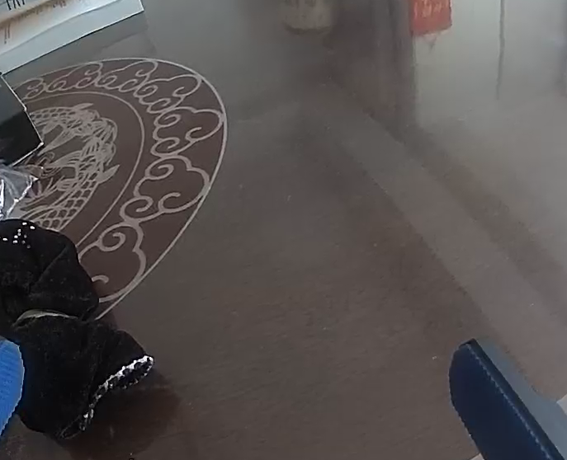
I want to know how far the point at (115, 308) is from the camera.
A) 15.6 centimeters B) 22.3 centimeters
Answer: B)
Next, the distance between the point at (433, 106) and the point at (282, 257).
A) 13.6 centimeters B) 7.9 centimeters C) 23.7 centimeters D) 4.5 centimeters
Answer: A)
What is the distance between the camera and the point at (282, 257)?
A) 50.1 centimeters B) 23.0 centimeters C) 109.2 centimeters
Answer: B)
